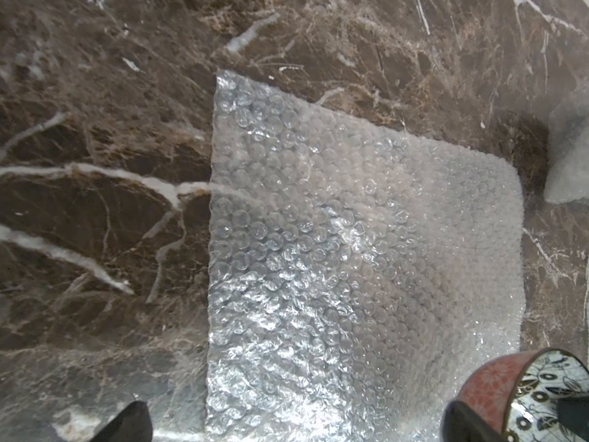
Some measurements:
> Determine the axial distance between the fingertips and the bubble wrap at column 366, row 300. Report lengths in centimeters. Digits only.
11.2
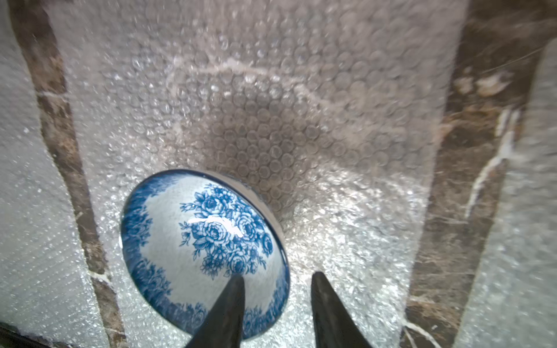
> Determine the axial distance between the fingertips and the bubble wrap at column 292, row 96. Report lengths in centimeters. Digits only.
9.0
